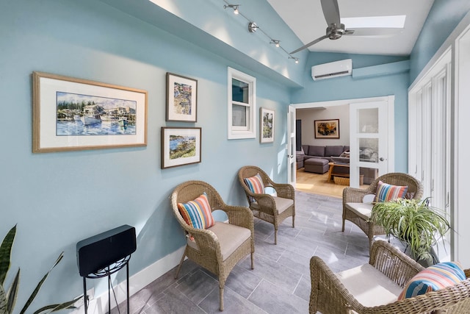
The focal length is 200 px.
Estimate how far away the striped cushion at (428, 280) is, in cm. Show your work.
Edge pixels: (397, 298), (465, 275)
Physical size ≈ 31.1 cm
Apparent size = sqrt((465 - 397)^2 + (298 - 275)^2) = 72 px
Distance from the camera = focal length * physical size / apparent size = 200 * 31.1 / 72 = 86.4 cm
